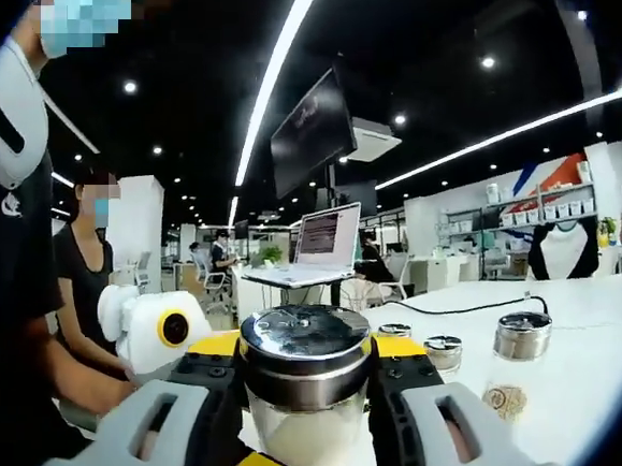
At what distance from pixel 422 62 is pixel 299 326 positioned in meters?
2.978

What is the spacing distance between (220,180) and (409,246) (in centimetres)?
502.5

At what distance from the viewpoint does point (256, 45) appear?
5.552 ft

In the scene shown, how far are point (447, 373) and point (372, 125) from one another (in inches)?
127.03

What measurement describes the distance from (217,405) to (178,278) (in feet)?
20.081

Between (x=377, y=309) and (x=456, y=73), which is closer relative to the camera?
(x=377, y=309)

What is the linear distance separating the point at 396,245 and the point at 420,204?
124.5cm

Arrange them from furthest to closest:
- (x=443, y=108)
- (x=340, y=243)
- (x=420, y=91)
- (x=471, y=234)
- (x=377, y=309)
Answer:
1. (x=471, y=234)
2. (x=443, y=108)
3. (x=420, y=91)
4. (x=340, y=243)
5. (x=377, y=309)

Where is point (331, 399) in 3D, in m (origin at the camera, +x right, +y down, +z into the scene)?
(0.009, 0.068, 0.074)

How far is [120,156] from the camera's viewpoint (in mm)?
3237

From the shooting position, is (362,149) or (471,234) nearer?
(362,149)

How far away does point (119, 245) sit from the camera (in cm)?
323.2

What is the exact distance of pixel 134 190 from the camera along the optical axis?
3629 millimetres

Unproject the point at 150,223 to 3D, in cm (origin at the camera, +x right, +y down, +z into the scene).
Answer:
(-344.2, -20.0, 401.2)

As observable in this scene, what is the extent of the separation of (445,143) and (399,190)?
2008 millimetres

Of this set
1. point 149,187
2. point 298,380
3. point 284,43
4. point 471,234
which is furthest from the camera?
point 471,234

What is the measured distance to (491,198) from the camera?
3.819 meters

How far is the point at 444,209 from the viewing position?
4.934m

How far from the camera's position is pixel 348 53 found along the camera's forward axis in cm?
187.7

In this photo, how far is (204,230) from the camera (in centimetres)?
617.6

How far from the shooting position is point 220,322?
2764 mm

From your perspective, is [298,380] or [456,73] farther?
[456,73]

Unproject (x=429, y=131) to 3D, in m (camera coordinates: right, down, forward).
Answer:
(2.070, -1.770, 3.293)
